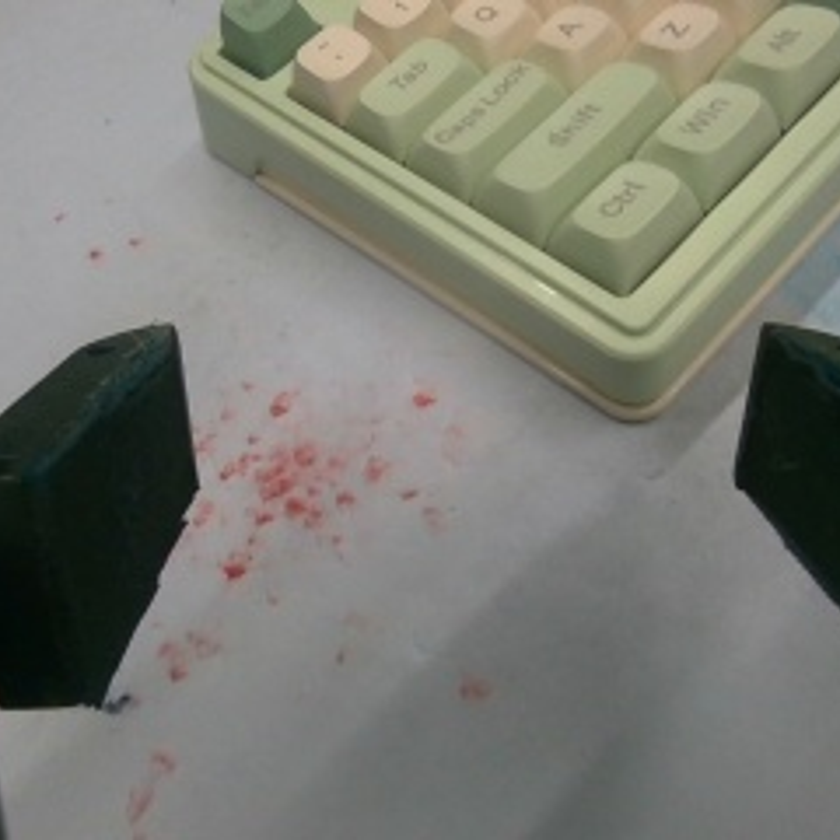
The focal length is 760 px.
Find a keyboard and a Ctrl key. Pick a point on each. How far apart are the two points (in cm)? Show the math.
Keyboard: pixel (589, 162), depth ≈ 13.7 cm
Ctrl key: pixel (635, 215), depth ≈ 12.9 cm
Gap in the image plane ≈ 1.3 cm
Depth gap = 13.7 - 12.9 = 0.8 cm
Total distance = √(gap in the image plane² + depth gap²) = √(1.3² + 0.8²) = 1.5 cm
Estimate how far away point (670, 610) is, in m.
0.125
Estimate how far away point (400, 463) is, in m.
0.151
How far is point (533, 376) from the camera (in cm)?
15.2
